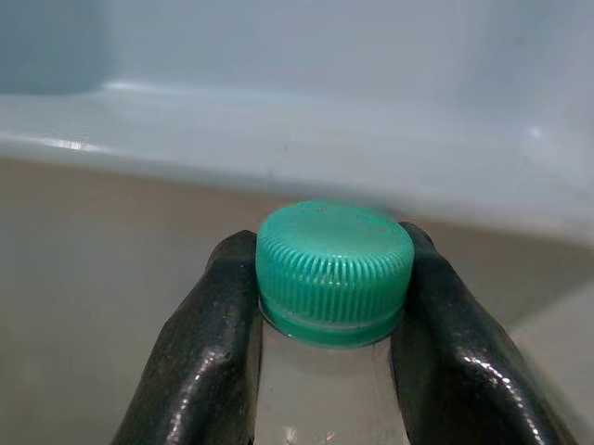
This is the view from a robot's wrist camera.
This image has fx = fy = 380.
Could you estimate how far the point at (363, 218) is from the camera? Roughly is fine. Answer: The camera sees the point at (363, 218) at a depth of 0.08 meters.
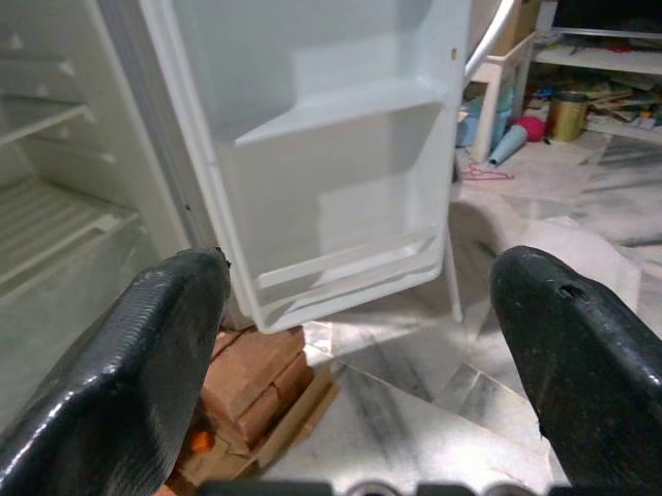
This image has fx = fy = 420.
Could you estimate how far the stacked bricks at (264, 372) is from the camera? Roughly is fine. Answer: The camera sees the stacked bricks at (264, 372) at a depth of 0.82 meters.
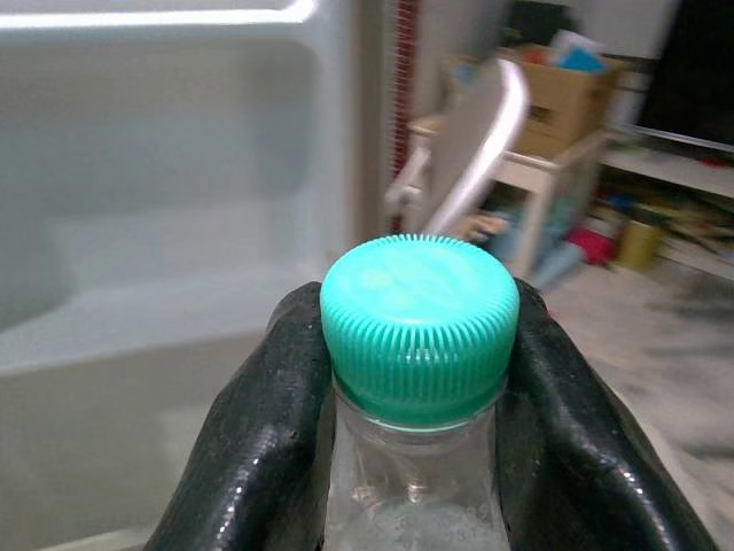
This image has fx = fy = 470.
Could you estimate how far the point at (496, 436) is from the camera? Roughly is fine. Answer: The camera sees the point at (496, 436) at a depth of 0.08 meters.
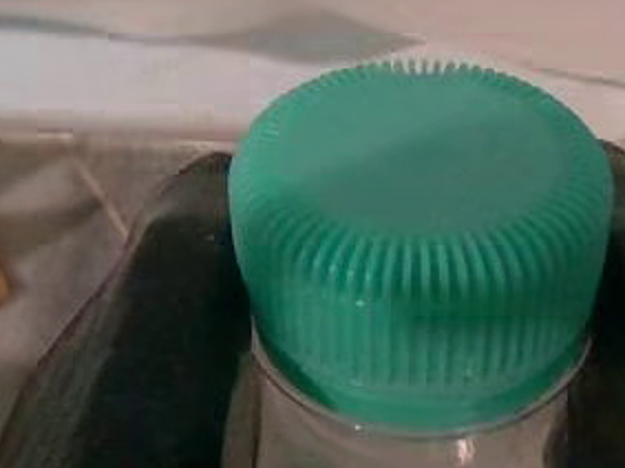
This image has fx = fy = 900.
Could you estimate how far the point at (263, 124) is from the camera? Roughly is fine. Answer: The camera sees the point at (263, 124) at a depth of 0.07 meters.
